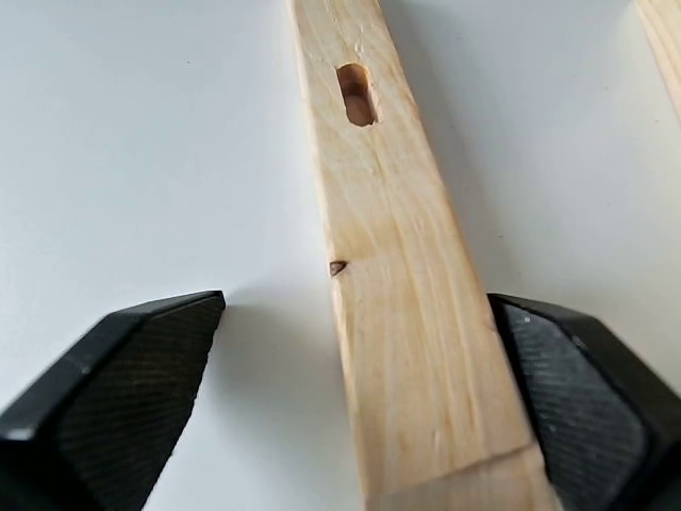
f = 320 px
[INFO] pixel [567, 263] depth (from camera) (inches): 4.2
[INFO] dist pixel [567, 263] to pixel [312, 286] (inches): 3.3
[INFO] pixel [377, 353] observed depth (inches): 2.8
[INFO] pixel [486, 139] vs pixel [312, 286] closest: pixel [312, 286]
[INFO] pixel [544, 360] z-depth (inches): 2.7
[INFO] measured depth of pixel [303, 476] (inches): 3.3
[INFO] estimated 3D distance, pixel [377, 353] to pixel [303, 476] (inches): 1.6
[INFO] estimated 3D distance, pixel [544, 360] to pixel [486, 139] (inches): 3.5
